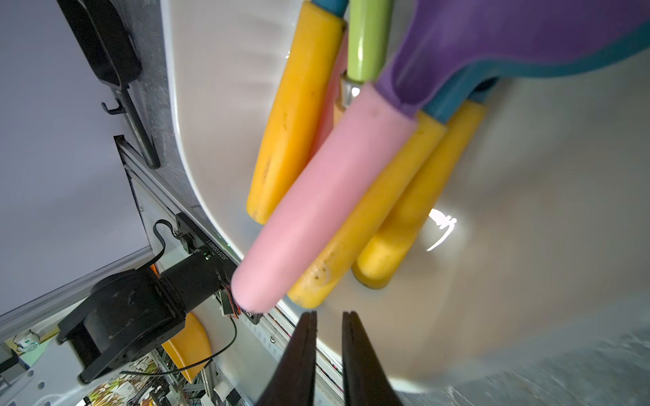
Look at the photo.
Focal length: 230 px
the spot at x=583, y=130 depth: 76 mm
the spot at x=338, y=343 z distance from camera: 119 mm
distance camera to the spot at x=149, y=48: 236 mm
